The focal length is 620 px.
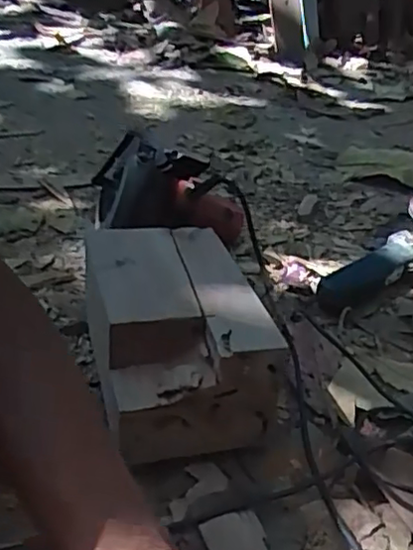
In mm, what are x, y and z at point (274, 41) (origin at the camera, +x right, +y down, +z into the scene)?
(211, -710, 1913)

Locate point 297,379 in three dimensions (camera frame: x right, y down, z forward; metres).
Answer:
(0.120, 0.137, 0.804)

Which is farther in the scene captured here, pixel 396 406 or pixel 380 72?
pixel 380 72

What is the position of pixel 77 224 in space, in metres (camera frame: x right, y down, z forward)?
(-0.208, -0.082, 1.049)

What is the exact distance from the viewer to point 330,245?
1.08 metres

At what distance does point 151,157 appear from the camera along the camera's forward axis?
0.87 m

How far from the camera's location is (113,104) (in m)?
1.51

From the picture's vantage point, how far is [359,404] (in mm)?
763

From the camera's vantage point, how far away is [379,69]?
1.87 metres

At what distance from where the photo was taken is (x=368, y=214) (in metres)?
1.16

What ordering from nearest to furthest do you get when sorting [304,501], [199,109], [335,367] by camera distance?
[304,501] → [335,367] → [199,109]

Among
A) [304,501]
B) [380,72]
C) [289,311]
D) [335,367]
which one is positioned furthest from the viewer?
[380,72]

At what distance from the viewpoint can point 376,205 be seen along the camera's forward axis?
3.912ft

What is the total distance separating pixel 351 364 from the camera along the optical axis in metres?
0.83

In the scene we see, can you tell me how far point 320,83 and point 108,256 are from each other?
48.47 inches

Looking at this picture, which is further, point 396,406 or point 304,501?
point 396,406

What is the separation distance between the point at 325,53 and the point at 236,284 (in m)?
1.36

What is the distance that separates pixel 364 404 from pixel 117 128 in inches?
33.27

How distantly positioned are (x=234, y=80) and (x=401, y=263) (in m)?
0.96

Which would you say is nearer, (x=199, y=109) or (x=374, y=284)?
(x=374, y=284)

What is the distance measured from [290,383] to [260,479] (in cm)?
15.1

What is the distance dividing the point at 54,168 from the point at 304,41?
0.98 meters

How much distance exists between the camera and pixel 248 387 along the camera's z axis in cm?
64.3
